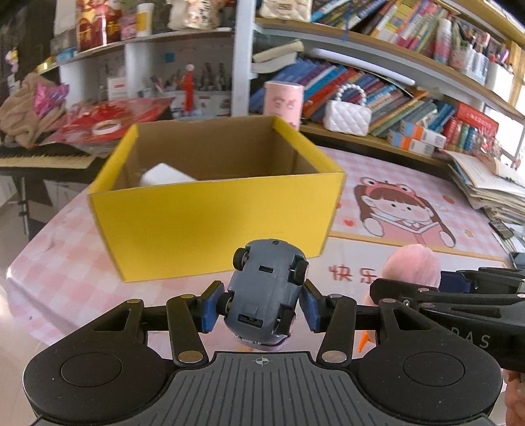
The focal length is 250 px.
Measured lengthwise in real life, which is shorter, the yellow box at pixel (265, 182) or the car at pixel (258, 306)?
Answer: car
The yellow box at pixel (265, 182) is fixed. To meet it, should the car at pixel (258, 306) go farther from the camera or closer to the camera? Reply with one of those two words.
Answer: farther
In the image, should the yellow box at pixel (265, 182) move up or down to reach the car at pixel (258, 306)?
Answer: down
